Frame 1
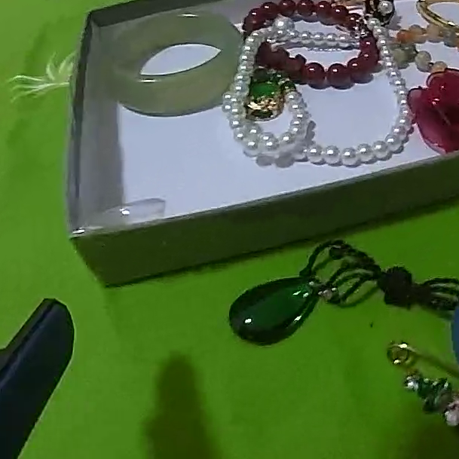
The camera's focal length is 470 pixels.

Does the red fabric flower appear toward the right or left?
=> Right.
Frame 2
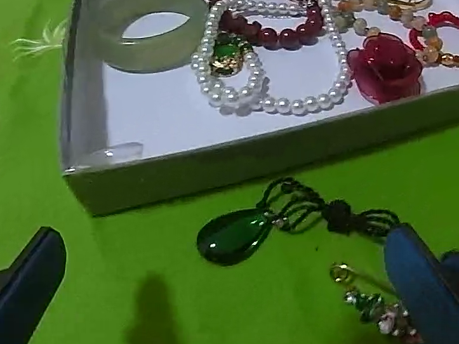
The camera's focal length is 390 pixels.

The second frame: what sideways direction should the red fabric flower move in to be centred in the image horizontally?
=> Left.
